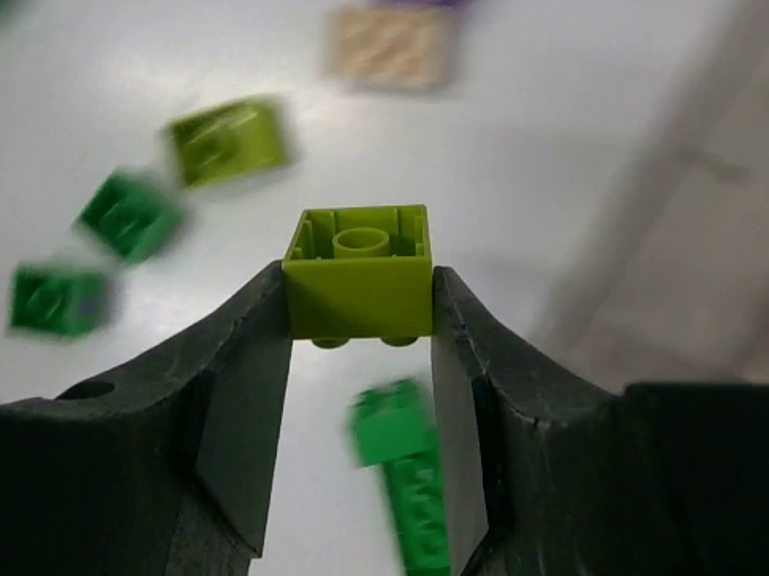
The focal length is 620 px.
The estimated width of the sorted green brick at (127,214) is 3.7 cm.
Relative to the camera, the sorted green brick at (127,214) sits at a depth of 27.7 cm.
